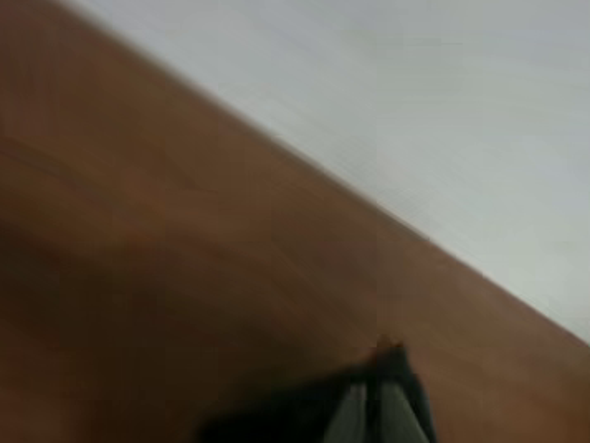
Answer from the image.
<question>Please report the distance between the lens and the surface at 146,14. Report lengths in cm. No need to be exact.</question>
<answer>35 cm.</answer>
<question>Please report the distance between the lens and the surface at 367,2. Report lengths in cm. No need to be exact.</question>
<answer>31 cm.</answer>
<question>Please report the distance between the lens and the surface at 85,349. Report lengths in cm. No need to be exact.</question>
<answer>27 cm.</answer>
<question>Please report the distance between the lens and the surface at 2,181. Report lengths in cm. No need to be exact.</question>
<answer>28 cm.</answer>
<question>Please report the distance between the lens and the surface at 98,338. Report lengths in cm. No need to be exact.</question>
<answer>28 cm.</answer>
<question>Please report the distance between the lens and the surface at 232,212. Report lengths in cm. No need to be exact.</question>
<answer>36 cm.</answer>
